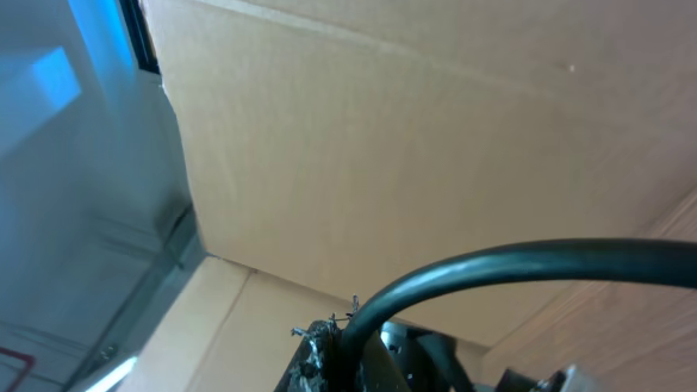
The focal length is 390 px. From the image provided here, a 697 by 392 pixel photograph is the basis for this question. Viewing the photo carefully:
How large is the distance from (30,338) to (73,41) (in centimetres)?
243.9

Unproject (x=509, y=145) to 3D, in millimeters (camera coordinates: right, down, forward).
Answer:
(214, -66, 510)

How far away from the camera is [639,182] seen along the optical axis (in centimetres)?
49.4

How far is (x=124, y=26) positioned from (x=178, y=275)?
266.4cm

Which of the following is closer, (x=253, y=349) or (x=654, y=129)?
(x=654, y=129)

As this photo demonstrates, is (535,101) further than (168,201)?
No

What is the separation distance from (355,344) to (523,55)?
17.06 inches

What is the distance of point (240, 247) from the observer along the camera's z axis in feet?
3.116

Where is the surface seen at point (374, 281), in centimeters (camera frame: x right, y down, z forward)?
(5.9, 19.3, 86.7)

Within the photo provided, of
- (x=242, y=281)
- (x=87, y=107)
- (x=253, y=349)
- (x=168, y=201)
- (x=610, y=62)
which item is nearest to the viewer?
(x=610, y=62)

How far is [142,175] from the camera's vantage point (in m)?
3.691

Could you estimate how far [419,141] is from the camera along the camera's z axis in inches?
21.61

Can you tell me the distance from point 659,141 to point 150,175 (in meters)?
4.052

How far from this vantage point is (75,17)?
2548mm

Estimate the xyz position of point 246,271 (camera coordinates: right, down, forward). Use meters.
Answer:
(-0.298, 0.219, 1.123)

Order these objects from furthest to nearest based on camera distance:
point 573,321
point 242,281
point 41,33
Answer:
point 41,33 → point 242,281 → point 573,321

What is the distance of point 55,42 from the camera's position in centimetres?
260.4

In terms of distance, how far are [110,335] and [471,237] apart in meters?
4.078

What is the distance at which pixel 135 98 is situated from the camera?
327.0cm

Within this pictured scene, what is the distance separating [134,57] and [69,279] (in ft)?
6.721

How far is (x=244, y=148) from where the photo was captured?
2.207ft

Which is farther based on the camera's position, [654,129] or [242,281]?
[242,281]

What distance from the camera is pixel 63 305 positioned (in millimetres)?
3490
